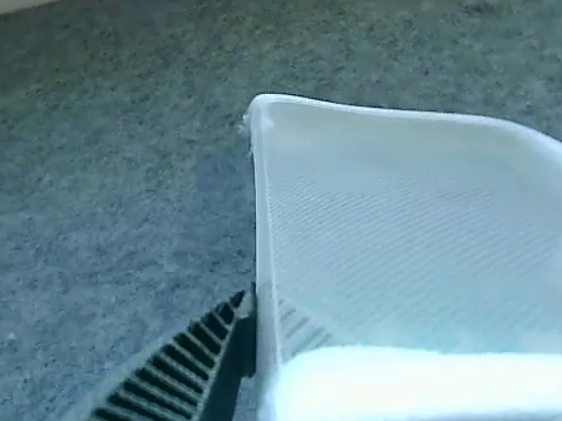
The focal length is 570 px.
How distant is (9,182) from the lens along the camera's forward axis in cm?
35.5

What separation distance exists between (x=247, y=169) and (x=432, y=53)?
13.6 cm

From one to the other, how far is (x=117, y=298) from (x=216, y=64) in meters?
0.179

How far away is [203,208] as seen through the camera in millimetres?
311

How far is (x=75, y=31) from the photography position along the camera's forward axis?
17.48 inches

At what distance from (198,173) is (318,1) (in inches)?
6.52

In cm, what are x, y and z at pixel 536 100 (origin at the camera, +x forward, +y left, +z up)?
(31.0, -13.9, 6.0)

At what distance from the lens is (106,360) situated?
26.6 cm

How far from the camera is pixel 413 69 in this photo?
13.54 inches

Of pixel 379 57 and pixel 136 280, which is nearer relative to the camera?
pixel 136 280

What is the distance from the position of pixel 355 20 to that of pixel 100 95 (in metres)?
0.180

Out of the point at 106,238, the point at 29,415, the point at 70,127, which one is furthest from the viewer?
the point at 70,127

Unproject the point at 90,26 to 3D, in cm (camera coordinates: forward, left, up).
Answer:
(44.3, 14.8, 14.3)

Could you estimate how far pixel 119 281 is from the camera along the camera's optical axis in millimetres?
292

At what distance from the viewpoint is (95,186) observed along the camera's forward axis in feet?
1.106

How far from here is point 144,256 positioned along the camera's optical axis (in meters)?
0.299

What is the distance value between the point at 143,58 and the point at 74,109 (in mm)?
62

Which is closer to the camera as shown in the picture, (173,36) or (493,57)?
(493,57)

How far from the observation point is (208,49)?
0.397 m

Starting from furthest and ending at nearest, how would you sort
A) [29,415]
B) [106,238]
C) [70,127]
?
1. [70,127]
2. [106,238]
3. [29,415]

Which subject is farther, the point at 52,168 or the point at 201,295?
the point at 52,168

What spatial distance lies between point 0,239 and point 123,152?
86mm

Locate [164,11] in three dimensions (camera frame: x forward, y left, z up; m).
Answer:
(0.437, 0.089, 0.152)
